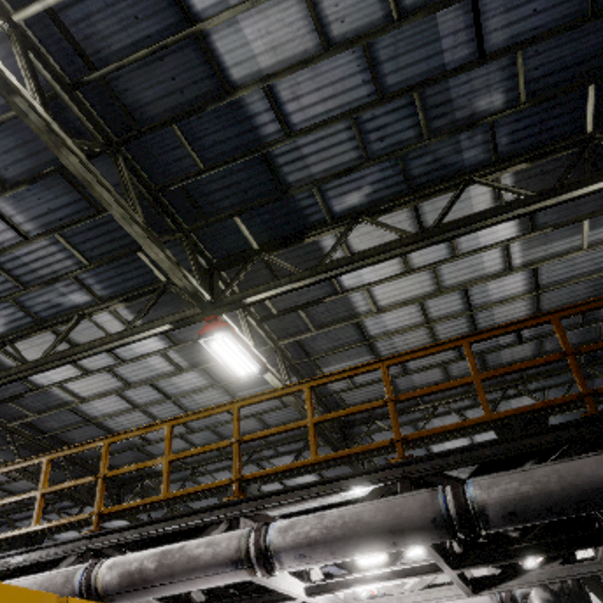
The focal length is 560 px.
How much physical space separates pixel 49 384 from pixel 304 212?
7.69m

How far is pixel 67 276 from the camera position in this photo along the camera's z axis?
10.4 m

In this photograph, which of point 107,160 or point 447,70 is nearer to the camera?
point 447,70

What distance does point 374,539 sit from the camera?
16.5ft

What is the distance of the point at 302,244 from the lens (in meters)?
10.3

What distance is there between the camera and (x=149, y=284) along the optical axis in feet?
35.4

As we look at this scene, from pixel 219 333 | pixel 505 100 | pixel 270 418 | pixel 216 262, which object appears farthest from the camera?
pixel 270 418

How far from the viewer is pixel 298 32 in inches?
292

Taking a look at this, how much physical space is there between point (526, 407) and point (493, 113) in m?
4.80

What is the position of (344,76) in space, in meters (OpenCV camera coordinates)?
(0.60, -3.03, 7.90)

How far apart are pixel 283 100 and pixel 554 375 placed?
10645mm

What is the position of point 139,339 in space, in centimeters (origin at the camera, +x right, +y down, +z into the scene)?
(-291, 72, 1018)

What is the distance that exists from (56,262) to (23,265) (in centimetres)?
59

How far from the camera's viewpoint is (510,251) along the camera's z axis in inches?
429

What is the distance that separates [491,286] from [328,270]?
431 cm

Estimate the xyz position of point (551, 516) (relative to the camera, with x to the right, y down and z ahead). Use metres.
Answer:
(2.18, 1.88, 4.69)

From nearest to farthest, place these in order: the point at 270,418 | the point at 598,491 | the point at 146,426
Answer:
the point at 598,491 < the point at 146,426 < the point at 270,418

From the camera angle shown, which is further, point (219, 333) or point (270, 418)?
point (270, 418)

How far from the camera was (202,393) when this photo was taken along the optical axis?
46.3 feet

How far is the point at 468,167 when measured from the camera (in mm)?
9253

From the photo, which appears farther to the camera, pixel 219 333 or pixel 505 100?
pixel 219 333

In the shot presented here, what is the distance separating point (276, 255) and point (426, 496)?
625 centimetres

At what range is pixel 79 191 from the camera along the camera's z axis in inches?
353
